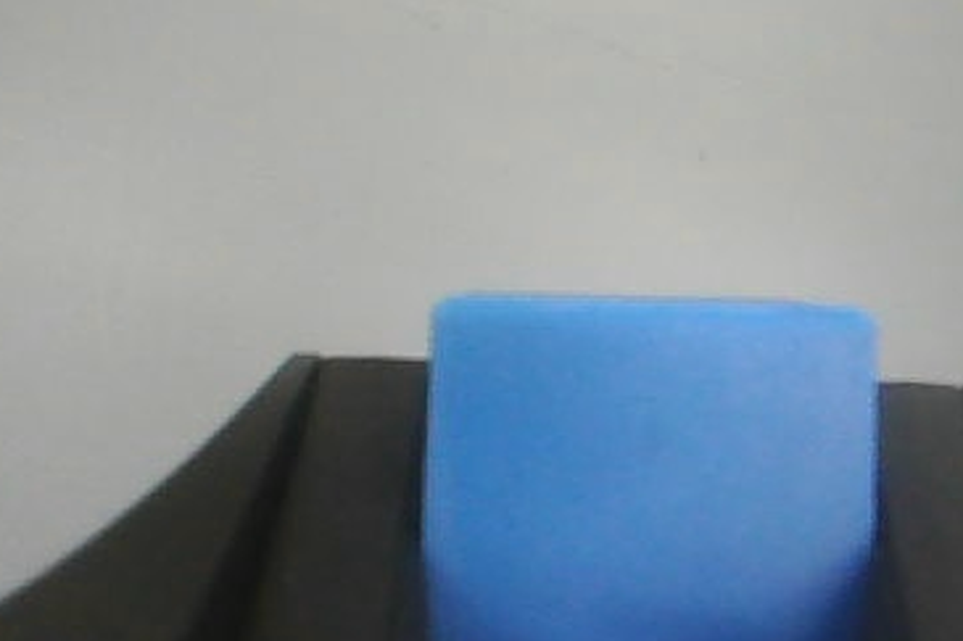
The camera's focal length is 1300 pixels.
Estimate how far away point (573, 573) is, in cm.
9.7
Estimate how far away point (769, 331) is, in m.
0.10
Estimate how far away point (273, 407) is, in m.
0.10
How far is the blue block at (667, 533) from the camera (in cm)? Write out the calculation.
Real size: about 3.3 cm
Endpoints: (425, 531), (874, 536)
Size in pixels = sqrt((874 - 425)^2 + (536 - 531)^2) = 449 px
Depth = focal length * real size / size in pixels = 1300 * 3.3 / 449 = 9.6 cm
